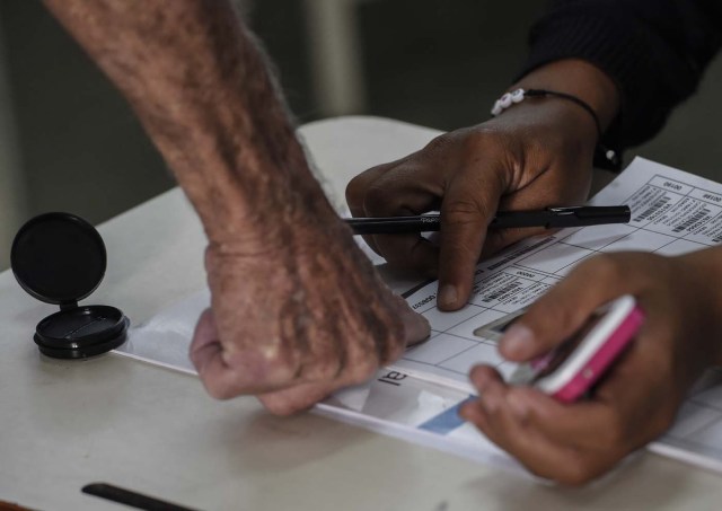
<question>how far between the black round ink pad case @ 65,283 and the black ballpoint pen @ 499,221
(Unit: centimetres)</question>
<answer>In the real scene, the black round ink pad case @ 65,283 and the black ballpoint pen @ 499,221 are separated by 19.8 centimeters, point to point.</answer>
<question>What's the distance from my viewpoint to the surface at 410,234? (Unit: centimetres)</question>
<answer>The distance between the lens and the surface at 410,234 is 76.9 centimeters.</answer>
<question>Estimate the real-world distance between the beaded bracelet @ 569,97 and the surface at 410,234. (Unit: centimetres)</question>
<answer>From the beaded bracelet @ 569,97 to the surface at 410,234 it is 14.1 centimeters.</answer>
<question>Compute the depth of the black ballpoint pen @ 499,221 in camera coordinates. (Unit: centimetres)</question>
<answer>The black ballpoint pen @ 499,221 has a depth from the camera of 77.5 centimeters.</answer>
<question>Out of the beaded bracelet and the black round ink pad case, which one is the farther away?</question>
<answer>When the beaded bracelet and the black round ink pad case are compared by camera distance, the farther is the beaded bracelet.</answer>
